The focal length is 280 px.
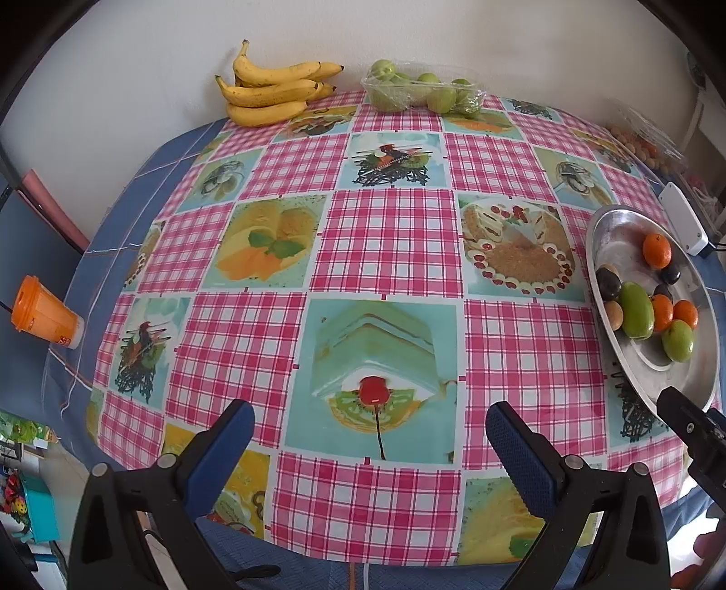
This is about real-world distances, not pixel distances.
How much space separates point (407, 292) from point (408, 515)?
16.0cm

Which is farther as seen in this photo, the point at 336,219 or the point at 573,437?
the point at 336,219

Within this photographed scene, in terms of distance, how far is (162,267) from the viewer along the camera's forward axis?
26.7cm

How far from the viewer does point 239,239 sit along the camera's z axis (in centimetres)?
26.0

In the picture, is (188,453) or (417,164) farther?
(417,164)

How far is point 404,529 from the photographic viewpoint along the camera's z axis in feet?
0.453

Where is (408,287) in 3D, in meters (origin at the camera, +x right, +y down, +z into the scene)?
(0.031, -0.025, 0.213)

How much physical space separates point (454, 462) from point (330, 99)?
0.563 m

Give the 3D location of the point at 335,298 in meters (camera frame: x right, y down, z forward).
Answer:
(-0.026, -0.016, 0.215)

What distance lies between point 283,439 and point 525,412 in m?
0.168

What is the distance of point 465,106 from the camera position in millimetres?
293

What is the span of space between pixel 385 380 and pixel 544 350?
0.122 metres

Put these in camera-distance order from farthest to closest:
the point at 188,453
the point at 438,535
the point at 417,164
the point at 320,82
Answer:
the point at 320,82 > the point at 417,164 > the point at 438,535 > the point at 188,453

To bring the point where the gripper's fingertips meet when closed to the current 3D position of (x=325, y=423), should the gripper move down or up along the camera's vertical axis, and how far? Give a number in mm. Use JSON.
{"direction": "down", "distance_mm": 35}

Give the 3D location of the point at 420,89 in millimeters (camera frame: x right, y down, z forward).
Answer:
(71, -314, 279)

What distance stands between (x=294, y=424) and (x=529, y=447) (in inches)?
5.97

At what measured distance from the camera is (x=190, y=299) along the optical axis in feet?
0.776

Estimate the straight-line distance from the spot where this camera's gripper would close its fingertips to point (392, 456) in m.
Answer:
0.064

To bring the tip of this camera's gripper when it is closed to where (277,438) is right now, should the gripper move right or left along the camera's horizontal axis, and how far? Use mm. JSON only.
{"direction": "left", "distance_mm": 63}

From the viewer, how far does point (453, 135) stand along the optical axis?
0.292 metres

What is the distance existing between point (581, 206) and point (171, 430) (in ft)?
1.556

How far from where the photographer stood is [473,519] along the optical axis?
13.5 cm

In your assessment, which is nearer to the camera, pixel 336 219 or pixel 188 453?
pixel 188 453

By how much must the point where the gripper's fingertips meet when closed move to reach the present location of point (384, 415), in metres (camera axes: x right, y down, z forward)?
(0.011, 0.028, 0.045)

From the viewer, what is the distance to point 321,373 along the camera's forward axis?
7.57 inches

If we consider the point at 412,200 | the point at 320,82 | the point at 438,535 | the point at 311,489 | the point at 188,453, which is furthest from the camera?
the point at 320,82

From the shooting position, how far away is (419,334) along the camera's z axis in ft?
0.643
